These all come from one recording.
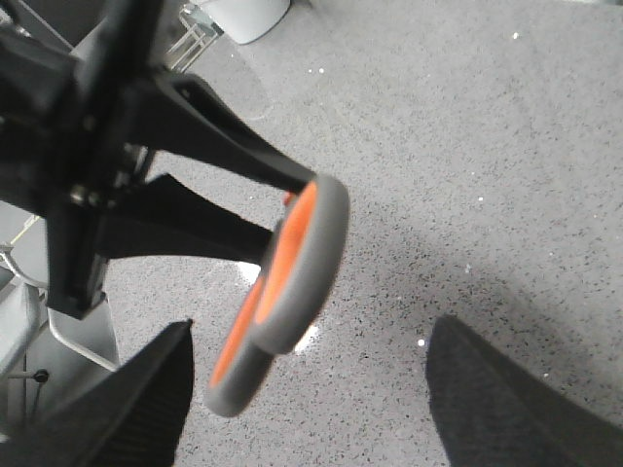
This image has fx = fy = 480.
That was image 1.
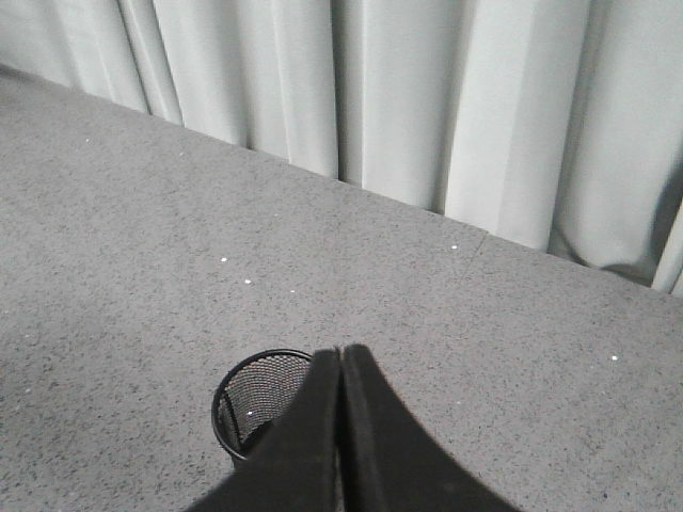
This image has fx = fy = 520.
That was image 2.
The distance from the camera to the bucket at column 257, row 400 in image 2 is forty-two centimetres.
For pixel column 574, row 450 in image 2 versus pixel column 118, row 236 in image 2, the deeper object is pixel column 118, row 236 in image 2.
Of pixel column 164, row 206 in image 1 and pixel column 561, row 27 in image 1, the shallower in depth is pixel column 164, row 206 in image 1.
